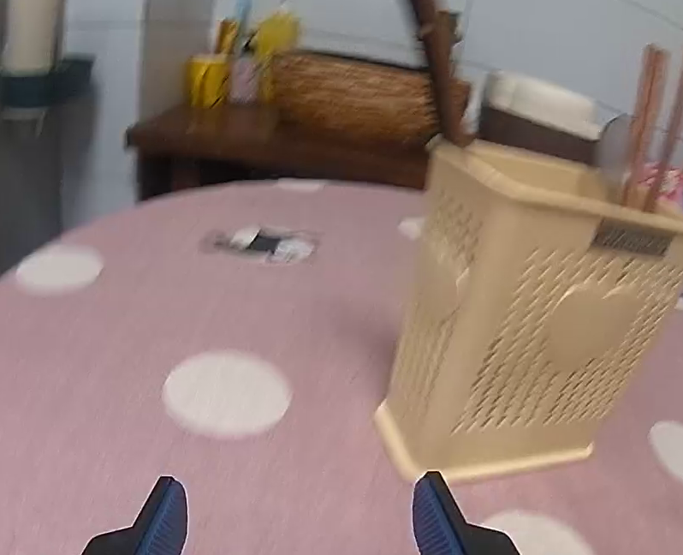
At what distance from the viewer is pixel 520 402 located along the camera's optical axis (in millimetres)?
238

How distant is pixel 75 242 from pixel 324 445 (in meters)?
0.299

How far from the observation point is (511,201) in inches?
6.98

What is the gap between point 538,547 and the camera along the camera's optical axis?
0.726 feet

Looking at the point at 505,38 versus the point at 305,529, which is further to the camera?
the point at 505,38

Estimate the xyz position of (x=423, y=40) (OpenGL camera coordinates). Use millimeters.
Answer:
(35, 101, -205)

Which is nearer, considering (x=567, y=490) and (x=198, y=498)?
(x=198, y=498)

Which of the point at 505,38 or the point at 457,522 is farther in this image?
the point at 505,38

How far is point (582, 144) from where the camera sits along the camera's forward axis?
2.489ft

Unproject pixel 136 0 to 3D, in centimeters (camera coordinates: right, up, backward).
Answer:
(-34.0, 49.6, -77.6)

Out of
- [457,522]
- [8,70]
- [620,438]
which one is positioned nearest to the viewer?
[457,522]

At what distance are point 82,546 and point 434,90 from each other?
0.244 metres

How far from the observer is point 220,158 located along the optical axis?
90.4cm

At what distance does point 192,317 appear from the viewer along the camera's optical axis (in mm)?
348

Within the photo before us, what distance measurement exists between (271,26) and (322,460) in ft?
3.532

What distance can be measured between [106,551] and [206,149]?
2.674 ft

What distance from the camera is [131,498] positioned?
0.209 meters

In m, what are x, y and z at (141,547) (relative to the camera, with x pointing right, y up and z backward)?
(-0.035, -0.047, -0.079)

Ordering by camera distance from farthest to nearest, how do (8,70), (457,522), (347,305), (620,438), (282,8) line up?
(282,8) > (8,70) > (347,305) > (620,438) > (457,522)

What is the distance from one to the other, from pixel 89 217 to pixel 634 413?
0.979 m

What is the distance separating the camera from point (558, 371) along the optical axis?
23.3 centimetres

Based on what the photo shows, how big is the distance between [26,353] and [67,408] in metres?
0.063

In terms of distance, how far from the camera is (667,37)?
107.2 cm
